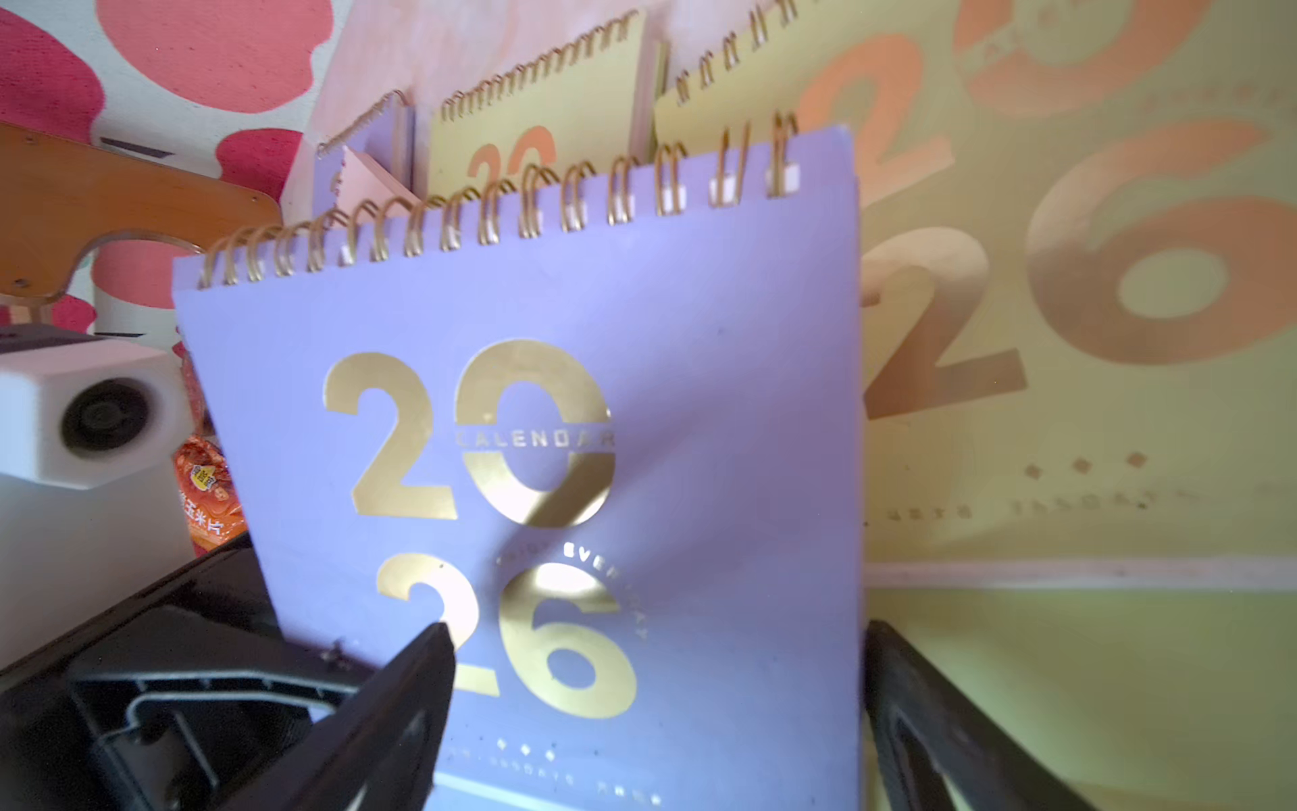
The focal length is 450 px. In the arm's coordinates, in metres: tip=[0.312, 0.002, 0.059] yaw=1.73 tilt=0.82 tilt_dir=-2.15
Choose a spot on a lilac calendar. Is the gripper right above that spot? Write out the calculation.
Lilac calendar: at (542, 426)
Where the gripper would land: (654, 650)
Gap right in the picture ≈ -0.011 m
Gap up in the picture ≈ 0.044 m
Picture right, in the arm's axes = (cos(yaw), sin(yaw)) = (cos(1.73), sin(1.73)) = (-0.159, 0.987)
Picture up, in the arm's axes = (-sin(yaw), cos(yaw)) = (-0.987, -0.159)
Move = gap right · picture right + gap up · picture up = -0.011 · (-0.159, 0.987) + 0.044 · (-0.987, -0.159) = (-0.042, -0.018) m
Goal = tip + move = (0.312, 0.002) + (-0.042, -0.018) = (0.270, -0.016) m
Length of the move = √((-0.042)² + (-0.018)²) = 0.046 m
Lined up (within 0.02 m)? 0.046 ≥ 0.02, so no
